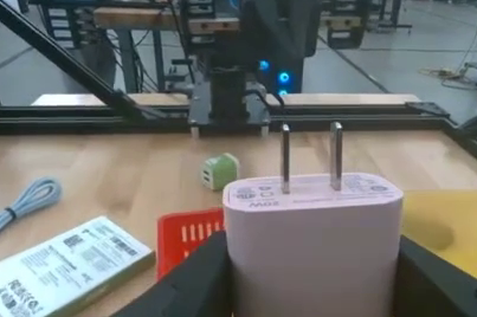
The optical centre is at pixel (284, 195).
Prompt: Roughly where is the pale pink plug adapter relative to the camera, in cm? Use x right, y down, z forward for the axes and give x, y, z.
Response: 0.6, 0.6, 8.5

